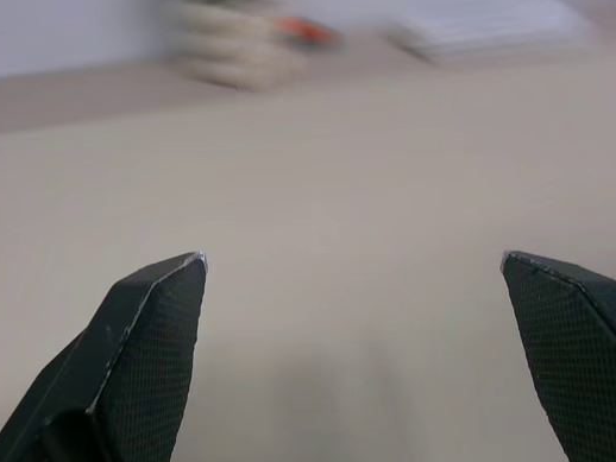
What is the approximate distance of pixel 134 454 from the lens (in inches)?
2.56

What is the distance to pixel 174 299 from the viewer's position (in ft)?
0.272

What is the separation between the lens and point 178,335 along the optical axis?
85mm

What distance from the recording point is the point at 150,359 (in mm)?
71

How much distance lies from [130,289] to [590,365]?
0.238 feet

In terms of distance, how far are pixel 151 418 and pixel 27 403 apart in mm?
18

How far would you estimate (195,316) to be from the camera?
0.095 m

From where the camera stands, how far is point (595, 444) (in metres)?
0.070

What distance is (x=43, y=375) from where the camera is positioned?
63mm

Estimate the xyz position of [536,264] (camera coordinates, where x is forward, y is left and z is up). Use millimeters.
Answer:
(89, -44, -6)

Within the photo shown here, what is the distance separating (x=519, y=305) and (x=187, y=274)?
0.068m

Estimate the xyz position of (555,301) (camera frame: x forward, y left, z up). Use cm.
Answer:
(8.1, -4.3, -1.2)

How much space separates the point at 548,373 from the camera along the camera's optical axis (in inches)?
3.29

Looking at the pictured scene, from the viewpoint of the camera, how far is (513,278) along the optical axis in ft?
0.324

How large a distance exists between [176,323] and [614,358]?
0.069m

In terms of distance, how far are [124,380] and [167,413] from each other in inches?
0.66

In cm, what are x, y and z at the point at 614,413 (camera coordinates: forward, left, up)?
(6.6, -4.4, -2.6)
